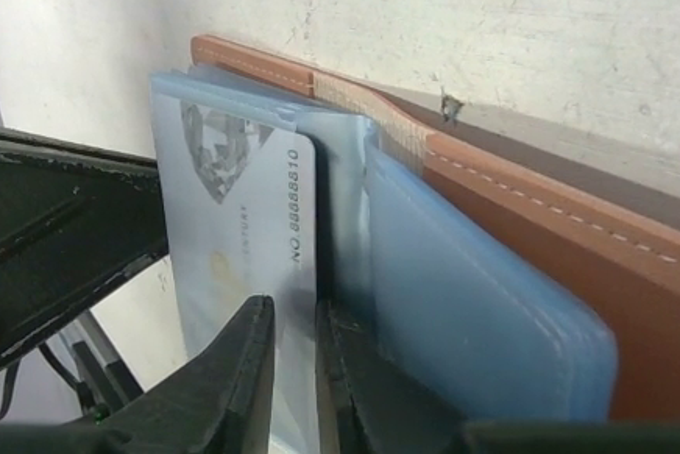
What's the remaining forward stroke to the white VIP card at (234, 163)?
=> Around 0.025 meters to go.
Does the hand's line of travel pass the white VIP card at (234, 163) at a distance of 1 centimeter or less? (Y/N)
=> N
